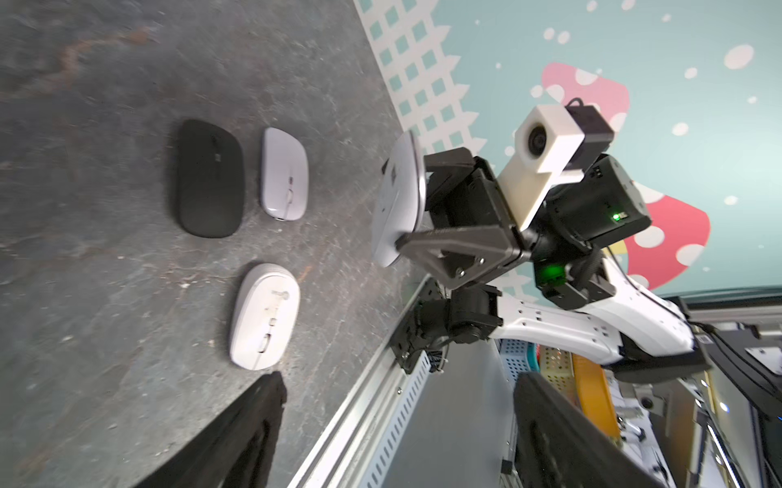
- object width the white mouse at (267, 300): 2.3 inches
